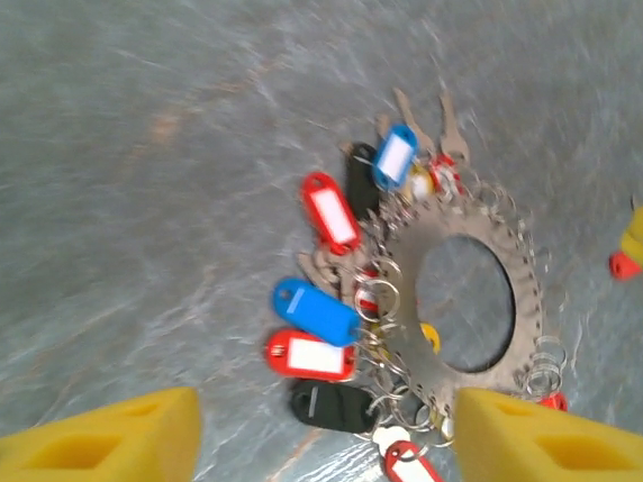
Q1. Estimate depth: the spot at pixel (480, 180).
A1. Somewhere near 0.308 meters.

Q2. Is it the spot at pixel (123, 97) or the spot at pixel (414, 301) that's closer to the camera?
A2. Closer: the spot at pixel (123, 97)

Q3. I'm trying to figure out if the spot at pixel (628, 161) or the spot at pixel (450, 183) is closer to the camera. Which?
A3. The spot at pixel (450, 183) is the nearer one.

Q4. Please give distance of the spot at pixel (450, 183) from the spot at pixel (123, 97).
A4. Around 0.200 meters.

